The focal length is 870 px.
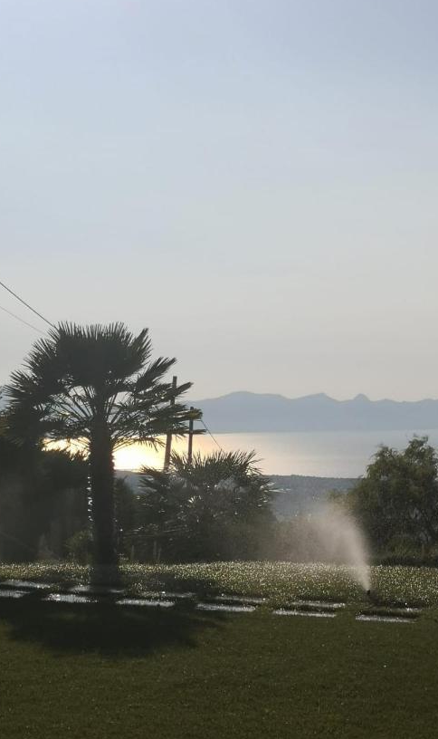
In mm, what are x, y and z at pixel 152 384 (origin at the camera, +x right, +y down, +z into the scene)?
(-1591, 361, 20859)

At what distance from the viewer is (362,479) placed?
3508 centimetres

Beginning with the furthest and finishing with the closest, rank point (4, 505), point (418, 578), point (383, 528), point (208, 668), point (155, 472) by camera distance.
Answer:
point (4, 505), point (383, 528), point (155, 472), point (418, 578), point (208, 668)

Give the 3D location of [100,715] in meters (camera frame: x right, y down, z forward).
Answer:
(-1.11, 3.24, 8.13)

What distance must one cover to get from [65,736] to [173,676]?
6.54ft

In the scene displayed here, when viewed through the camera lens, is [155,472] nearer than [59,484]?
Yes

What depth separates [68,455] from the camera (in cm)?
2341

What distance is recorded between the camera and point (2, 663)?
10102 mm

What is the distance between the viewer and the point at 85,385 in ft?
66.5

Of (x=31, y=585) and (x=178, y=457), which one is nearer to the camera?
(x=31, y=585)

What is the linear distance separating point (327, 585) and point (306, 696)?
643cm

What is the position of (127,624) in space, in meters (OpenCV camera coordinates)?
(-1.28, 3.55, 12.11)

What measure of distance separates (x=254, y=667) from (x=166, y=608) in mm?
3931

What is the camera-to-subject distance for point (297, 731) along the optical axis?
769cm

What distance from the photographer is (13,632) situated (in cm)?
1169

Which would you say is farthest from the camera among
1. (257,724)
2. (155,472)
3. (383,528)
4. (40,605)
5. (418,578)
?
(383,528)

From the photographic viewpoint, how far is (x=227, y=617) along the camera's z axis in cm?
1267

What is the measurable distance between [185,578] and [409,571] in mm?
4724

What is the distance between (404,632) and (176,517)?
53.1ft

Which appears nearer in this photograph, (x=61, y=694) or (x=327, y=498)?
(x=61, y=694)

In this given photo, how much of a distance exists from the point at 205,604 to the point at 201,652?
3.44 meters

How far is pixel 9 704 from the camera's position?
8.55m

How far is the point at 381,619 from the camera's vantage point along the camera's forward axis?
1249cm
